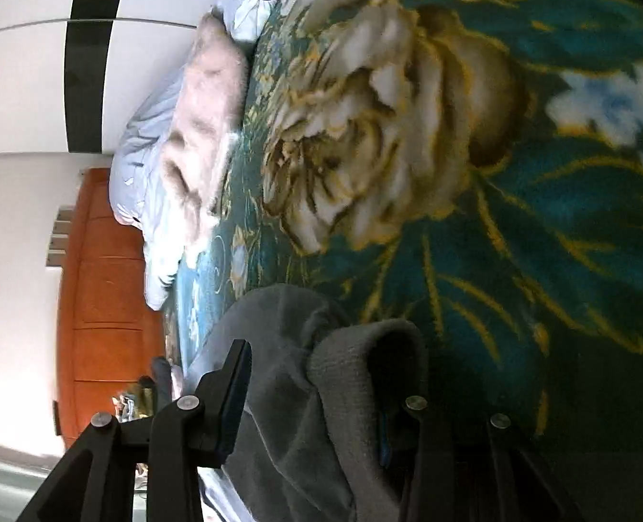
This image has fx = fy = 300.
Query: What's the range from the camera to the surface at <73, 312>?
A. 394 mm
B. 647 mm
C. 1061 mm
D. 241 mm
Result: C
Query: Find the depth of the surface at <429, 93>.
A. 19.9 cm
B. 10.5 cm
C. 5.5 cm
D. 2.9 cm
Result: B
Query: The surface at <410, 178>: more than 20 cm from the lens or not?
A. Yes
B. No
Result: B
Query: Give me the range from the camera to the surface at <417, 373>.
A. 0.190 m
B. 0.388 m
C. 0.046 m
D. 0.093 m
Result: D
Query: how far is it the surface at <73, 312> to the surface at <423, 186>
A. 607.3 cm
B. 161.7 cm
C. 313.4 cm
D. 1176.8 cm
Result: B
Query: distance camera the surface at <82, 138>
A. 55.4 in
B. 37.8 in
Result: A
